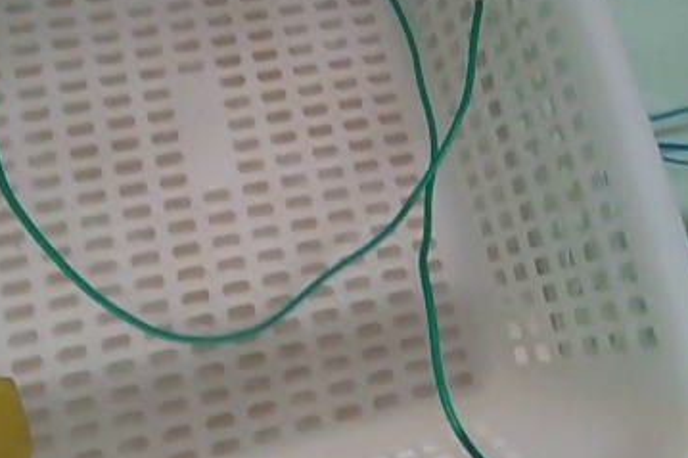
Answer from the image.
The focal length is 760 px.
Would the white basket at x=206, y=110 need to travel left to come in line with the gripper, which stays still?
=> No
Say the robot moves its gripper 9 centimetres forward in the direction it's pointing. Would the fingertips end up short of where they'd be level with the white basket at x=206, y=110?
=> Yes
